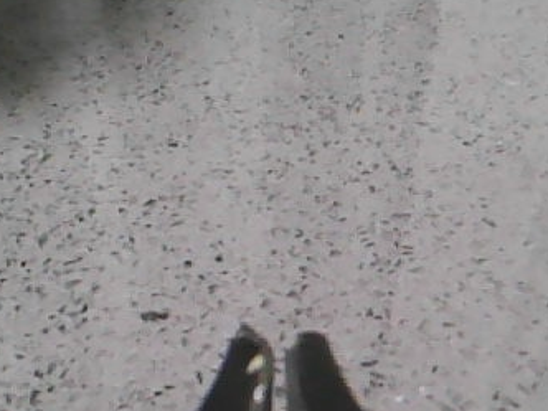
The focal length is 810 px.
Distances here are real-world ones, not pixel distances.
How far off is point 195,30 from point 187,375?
15.1cm

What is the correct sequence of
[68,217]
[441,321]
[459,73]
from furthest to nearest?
1. [459,73]
2. [68,217]
3. [441,321]

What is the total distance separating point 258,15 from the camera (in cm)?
29.3

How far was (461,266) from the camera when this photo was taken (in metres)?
0.193

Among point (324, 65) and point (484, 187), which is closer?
point (484, 187)

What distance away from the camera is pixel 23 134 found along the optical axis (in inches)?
9.08

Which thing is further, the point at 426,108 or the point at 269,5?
the point at 269,5

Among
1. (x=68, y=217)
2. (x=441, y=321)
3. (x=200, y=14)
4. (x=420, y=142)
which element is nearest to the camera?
(x=441, y=321)

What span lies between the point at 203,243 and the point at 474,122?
94 mm

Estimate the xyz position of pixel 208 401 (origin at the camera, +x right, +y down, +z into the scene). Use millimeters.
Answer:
(-7, 23, 94)

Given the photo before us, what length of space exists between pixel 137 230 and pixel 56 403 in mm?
52

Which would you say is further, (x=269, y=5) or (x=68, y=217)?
(x=269, y=5)

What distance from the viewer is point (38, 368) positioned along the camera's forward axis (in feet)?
0.548

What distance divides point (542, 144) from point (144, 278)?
120 mm

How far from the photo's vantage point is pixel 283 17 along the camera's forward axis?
292 millimetres

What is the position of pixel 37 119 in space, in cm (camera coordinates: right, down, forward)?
(-7.0, -2.5, 23.7)

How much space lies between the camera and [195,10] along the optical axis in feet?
0.965

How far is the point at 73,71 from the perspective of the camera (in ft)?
0.847

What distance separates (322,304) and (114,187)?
67 mm

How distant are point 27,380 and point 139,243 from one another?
0.044 metres

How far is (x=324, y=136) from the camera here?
0.765 ft

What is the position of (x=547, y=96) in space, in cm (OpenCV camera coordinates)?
(8.5, -3.4, 25.2)

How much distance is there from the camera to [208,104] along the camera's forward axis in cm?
24.5
